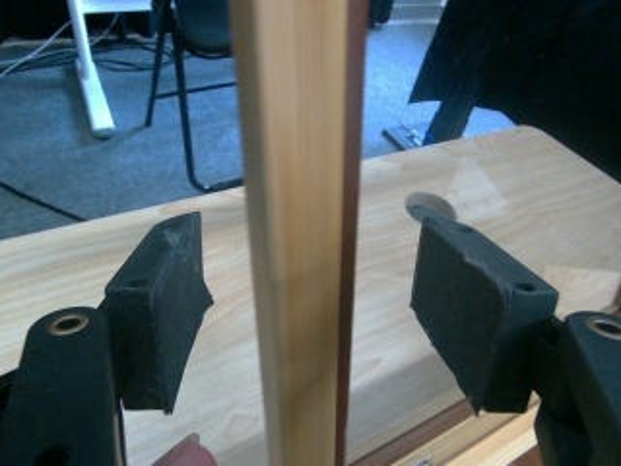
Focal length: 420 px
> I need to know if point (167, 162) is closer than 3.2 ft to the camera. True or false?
false
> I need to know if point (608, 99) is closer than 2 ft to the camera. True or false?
false
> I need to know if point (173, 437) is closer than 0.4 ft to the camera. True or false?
false
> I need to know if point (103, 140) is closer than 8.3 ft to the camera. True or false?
true
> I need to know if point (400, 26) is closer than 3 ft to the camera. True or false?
false
